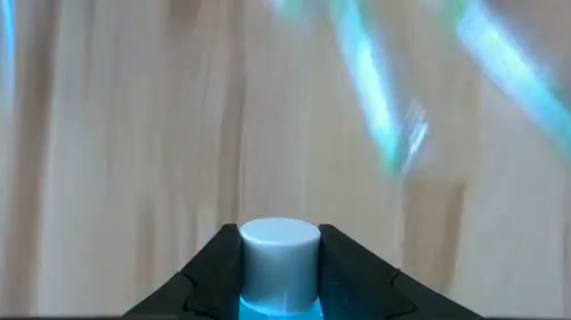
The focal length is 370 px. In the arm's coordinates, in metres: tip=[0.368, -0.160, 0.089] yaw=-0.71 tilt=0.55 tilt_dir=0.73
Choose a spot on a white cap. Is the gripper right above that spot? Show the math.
White cap: at (280, 247)
Going straight down, the gripper lands at: (275, 248)
Error right in the picture ≈ -0.004 m
Error up in the picture ≈ 0.000 m
Picture right, in the arm's axes = (cos(yaw), sin(yaw)) = (cos(-0.71), sin(-0.71)) = (0.758, -0.652)
Picture up, in the arm's axes = (-sin(yaw), cos(yaw)) = (0.652, 0.758)
Move = error right · picture right + error up · picture up = -0.004 · (0.758, -0.652) + 0.000 · (0.652, 0.758) = (-0.003, 0.003) m
Goal = tip + move = (0.368, -0.160) + (-0.003, 0.003) = (0.365, -0.157) m
Distance to move = √((-0.003)² + 0.003²) = 0.004 m
Lined up (within 0.02 m)? 0.004 < 0.02, so yes
